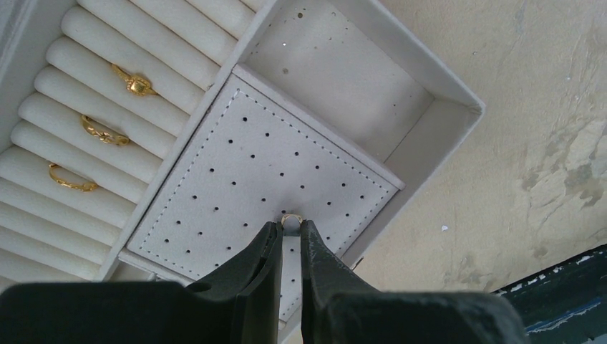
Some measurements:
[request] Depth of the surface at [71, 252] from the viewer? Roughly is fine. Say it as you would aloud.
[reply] six inches
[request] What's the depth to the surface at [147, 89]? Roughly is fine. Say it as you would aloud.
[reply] five inches
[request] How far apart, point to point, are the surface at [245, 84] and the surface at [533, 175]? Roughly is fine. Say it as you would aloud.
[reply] ten inches
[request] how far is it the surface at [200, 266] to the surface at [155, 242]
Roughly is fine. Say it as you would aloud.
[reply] one inch
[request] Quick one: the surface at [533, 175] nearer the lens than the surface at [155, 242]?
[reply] no
